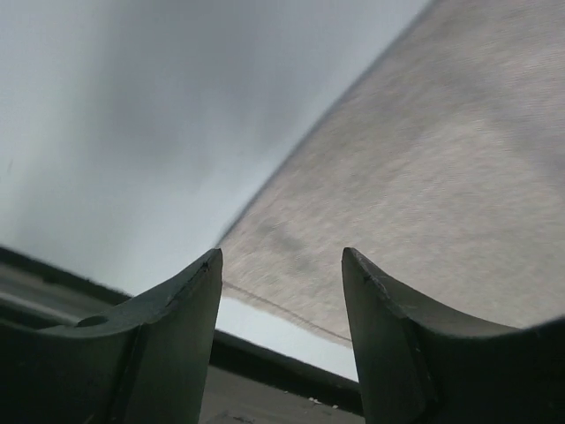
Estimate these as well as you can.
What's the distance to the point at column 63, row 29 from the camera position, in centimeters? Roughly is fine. 13cm.
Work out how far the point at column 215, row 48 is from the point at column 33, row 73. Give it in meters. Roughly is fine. 0.07m.
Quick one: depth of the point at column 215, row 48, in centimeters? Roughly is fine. 14cm.
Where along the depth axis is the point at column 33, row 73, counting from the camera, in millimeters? 140mm.
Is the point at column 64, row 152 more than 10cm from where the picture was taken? Yes.
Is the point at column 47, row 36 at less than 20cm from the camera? Yes.
